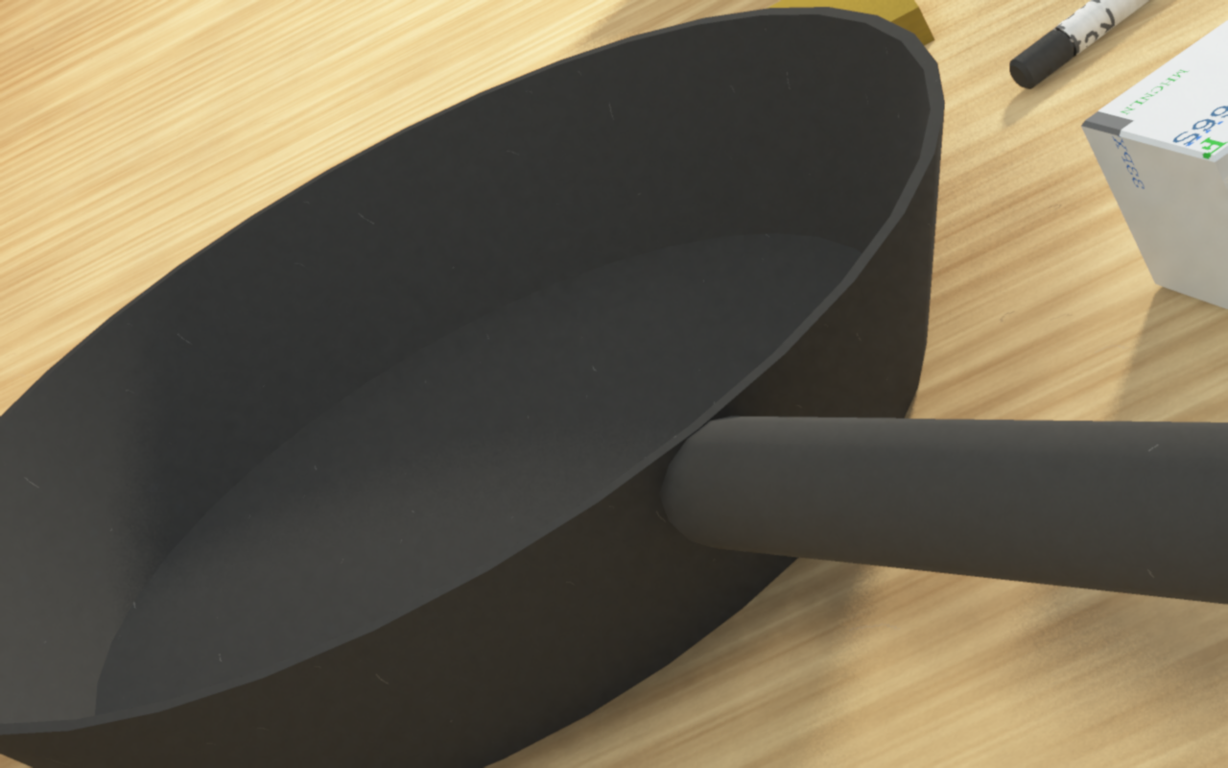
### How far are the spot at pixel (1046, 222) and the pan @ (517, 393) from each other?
0.12 meters.

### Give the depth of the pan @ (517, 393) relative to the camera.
0.64 meters.

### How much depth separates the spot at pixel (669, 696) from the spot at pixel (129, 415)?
0.16 meters.

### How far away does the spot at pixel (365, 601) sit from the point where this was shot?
0.59 meters.

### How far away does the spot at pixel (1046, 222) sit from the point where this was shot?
0.59 meters.

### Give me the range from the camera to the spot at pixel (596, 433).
0.60 meters.

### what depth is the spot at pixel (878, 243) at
0.51 meters.

